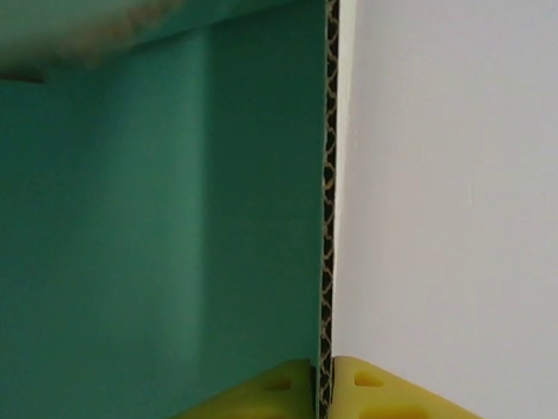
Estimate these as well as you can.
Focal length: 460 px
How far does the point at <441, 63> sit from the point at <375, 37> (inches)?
2.8

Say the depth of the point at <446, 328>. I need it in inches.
16.9

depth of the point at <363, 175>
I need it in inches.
18.2

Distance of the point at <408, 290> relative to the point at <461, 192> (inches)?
4.3

